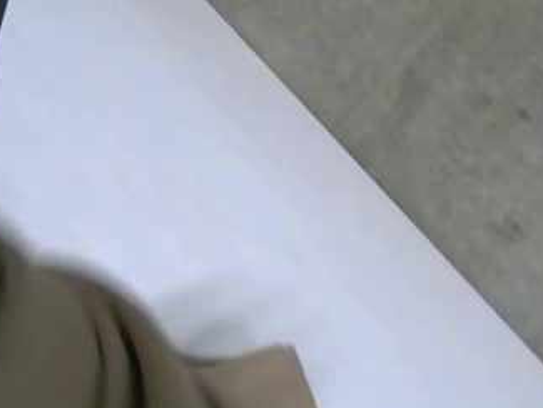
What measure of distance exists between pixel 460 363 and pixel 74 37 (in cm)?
41.1

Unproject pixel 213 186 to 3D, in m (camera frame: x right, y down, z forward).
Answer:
(-0.043, -0.014, 0.500)

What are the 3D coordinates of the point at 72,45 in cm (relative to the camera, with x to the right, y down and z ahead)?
(-15.6, -12.4, 51.7)

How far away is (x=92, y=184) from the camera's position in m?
0.41

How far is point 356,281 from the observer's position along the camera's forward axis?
0.54 metres

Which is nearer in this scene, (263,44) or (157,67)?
(157,67)

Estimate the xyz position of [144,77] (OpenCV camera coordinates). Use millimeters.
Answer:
(-107, -107, 557)

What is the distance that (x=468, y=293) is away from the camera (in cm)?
68.3

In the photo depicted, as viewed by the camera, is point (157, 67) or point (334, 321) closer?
point (334, 321)

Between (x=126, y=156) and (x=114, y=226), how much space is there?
0.07m

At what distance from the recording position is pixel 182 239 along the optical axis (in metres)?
0.43

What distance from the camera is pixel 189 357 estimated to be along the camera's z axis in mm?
358

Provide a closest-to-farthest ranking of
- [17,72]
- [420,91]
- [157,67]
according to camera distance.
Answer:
[17,72] < [157,67] < [420,91]

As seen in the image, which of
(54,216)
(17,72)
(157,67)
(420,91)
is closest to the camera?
(54,216)

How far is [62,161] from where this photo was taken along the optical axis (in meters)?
0.41

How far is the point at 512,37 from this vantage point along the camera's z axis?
64.8cm

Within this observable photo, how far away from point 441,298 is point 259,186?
0.700 ft

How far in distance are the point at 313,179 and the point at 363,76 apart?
0.17 metres

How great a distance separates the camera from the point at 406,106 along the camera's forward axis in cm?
71.6

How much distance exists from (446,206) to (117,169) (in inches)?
15.65

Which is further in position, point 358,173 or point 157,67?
point 358,173

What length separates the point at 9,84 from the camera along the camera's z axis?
1.412ft

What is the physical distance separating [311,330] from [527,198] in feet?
1.08
